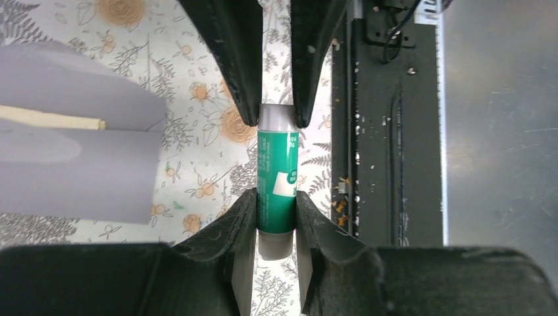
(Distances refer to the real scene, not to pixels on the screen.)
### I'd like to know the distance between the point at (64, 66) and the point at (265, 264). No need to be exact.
29 cm

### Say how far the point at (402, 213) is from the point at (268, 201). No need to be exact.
27 cm

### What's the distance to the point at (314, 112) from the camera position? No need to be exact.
33 cm

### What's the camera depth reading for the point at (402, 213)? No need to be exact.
35 cm

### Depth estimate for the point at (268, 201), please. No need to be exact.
13 cm

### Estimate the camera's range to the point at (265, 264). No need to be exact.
31 cm

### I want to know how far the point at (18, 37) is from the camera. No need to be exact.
27 cm

